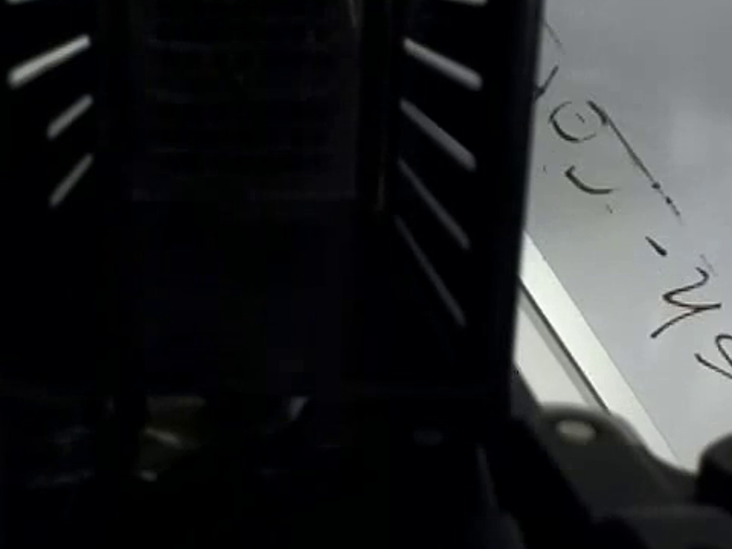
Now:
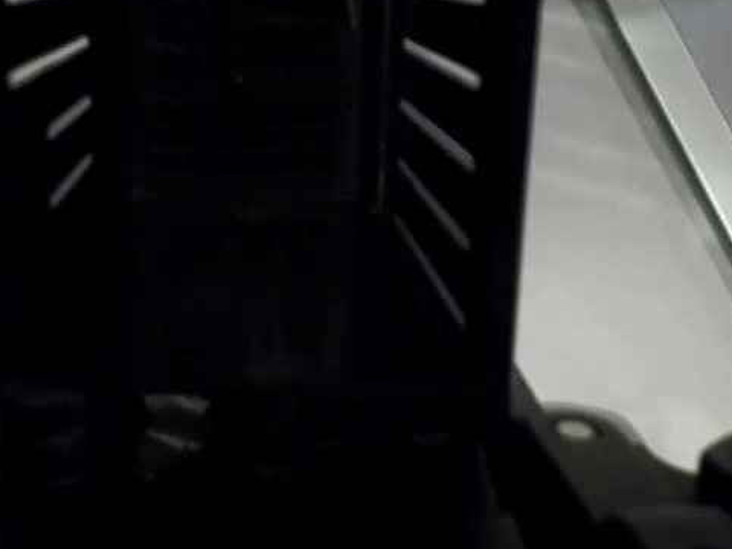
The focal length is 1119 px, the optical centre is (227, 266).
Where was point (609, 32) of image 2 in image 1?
out of view
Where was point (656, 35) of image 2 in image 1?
out of view
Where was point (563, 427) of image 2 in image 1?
on the gripper
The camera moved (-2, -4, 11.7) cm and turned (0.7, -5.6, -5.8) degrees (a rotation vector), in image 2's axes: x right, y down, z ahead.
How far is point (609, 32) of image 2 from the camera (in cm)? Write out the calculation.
In image 1: out of view, so can't triangulate
Estimated depth ~ 29.3 cm
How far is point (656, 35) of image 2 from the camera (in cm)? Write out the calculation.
In image 1: out of view, so can't triangulate
Estimated depth ~ 29.0 cm
